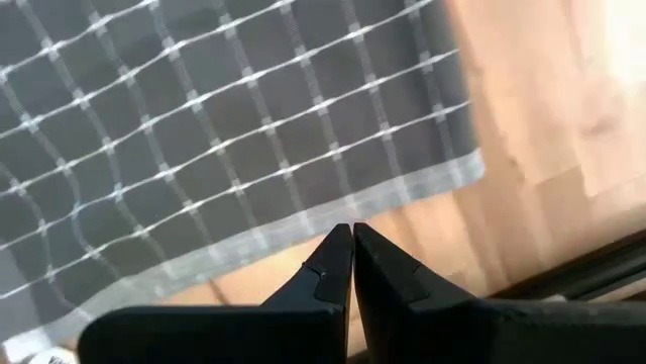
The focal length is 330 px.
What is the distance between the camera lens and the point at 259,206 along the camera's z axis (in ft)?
0.739

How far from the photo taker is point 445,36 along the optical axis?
199 millimetres

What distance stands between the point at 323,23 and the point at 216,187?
0.124m

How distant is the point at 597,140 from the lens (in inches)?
8.71

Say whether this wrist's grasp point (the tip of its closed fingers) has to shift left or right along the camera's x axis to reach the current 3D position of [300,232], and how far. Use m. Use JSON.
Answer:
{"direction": "left", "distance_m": 0.026}

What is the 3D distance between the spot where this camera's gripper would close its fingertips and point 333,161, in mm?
114

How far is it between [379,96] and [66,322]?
28.3 cm

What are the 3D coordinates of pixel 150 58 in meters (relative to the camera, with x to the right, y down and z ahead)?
(-0.103, -0.075, 0.195)

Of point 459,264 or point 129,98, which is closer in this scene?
point 129,98

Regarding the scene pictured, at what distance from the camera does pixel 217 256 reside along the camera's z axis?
0.235m

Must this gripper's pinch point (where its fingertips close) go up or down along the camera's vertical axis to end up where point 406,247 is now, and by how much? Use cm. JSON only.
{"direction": "down", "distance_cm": 2.8}

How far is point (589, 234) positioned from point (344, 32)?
0.755 feet

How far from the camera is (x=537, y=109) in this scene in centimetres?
21.4

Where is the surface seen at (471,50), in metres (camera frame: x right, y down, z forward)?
(0.093, -0.083, 0.202)

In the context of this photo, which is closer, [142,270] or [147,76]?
[147,76]

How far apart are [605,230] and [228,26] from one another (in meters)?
0.299

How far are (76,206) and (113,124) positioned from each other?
0.065m

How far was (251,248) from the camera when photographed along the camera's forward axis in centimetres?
23.4

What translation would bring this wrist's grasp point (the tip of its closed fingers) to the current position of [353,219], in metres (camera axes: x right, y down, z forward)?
(0.012, 0.007, 0.122)

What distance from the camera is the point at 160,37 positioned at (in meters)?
0.192

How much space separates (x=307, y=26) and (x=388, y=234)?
0.147 meters

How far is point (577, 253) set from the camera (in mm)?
246

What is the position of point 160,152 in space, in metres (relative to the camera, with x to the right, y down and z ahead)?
(-0.104, -0.020, 0.212)

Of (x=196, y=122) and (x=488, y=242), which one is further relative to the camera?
(x=488, y=242)

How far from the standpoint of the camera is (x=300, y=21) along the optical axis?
19.3cm
